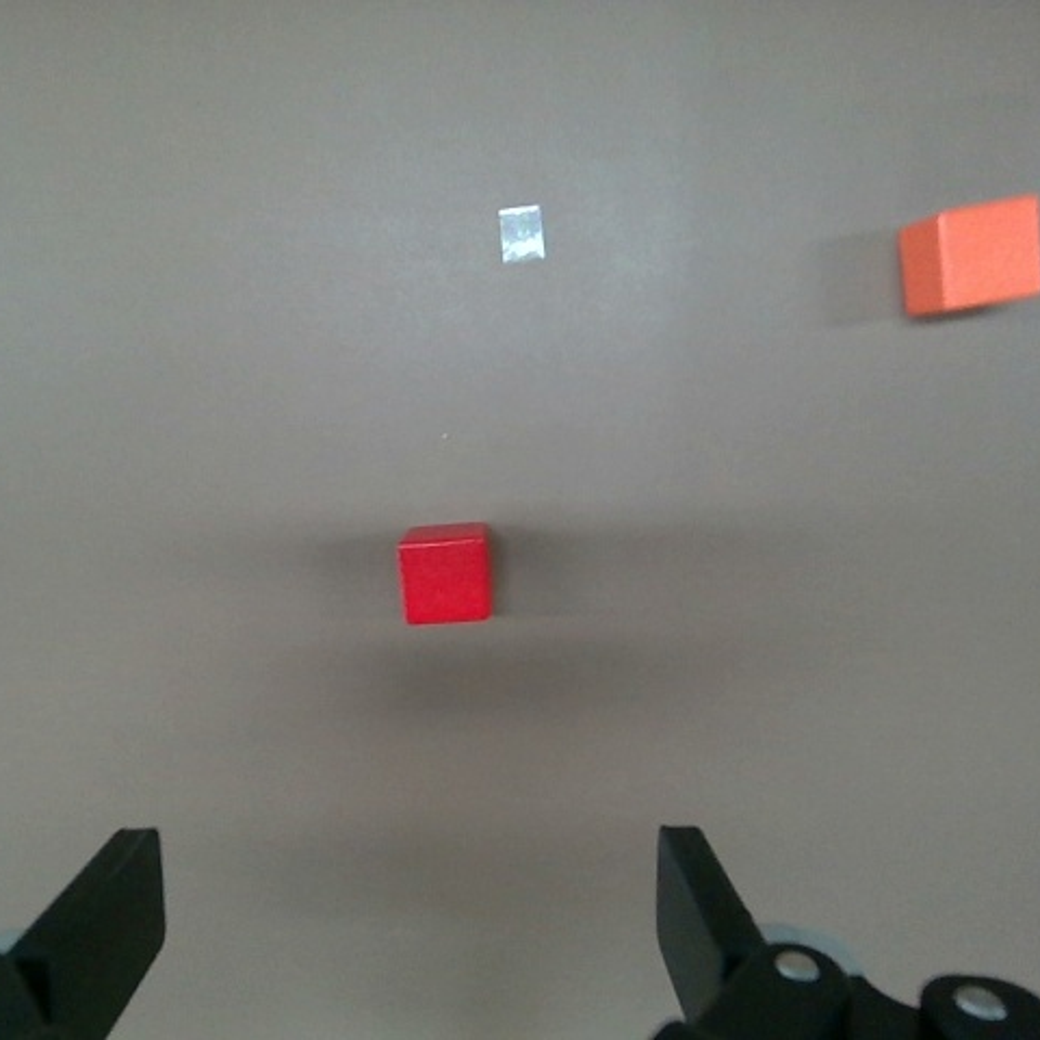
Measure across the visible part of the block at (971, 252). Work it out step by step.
Physical size ≈ 5.2 cm
Edges: (963, 206), (982, 306)
Size in pixels = sqrt((982 - 963)^2 + (306 - 206)^2) = 102 px
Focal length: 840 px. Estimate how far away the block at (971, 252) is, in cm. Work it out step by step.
Distance from the camera = focal length * physical size / size in pixels = 840 * 5.2 / 102 = 42.8 cm
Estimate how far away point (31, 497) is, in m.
0.542
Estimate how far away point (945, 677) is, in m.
0.520
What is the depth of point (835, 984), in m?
0.101
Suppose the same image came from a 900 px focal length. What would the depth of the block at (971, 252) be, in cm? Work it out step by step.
Distance from the camera = focal length * physical size / size in pixels = 900 * 5.2 / 102 = 45.9 cm
